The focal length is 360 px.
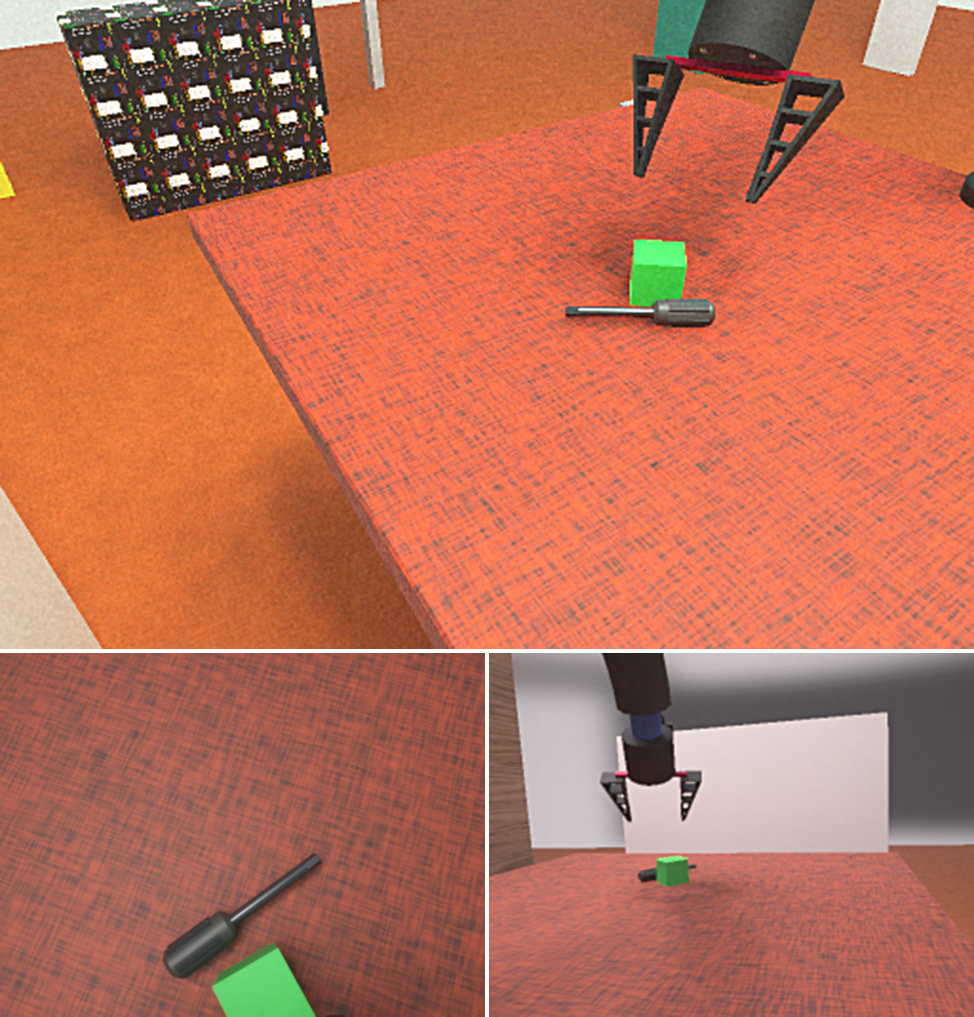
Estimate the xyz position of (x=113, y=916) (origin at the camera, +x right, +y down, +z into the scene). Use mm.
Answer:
(-82, 52, 227)

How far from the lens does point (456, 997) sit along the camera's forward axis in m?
0.21

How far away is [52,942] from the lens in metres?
0.22

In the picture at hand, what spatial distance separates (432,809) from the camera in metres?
0.24

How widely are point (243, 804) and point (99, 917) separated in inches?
4.69

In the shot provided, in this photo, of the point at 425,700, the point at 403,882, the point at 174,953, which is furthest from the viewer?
the point at 425,700

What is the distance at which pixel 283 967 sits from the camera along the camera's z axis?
0.18m

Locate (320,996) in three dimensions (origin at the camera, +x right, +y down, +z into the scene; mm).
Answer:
(47, 97, 214)

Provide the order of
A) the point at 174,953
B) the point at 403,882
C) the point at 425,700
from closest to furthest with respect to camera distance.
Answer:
1. the point at 174,953
2. the point at 403,882
3. the point at 425,700

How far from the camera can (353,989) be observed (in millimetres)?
215

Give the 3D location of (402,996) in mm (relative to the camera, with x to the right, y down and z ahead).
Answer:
(96, 97, 213)

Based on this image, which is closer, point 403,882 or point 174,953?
point 174,953

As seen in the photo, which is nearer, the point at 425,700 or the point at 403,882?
the point at 403,882

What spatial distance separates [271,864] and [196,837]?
5.3 cm

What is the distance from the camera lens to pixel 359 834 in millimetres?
235

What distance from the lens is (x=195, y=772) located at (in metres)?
0.25

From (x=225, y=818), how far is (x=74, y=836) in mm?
102

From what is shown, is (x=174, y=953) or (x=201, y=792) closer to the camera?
(x=174, y=953)

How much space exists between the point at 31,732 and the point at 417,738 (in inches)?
10.82

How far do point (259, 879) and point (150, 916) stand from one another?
0.07m

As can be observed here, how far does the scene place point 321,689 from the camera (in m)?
0.26

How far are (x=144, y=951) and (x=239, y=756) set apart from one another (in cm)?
14.3

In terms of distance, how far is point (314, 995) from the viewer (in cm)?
21.4
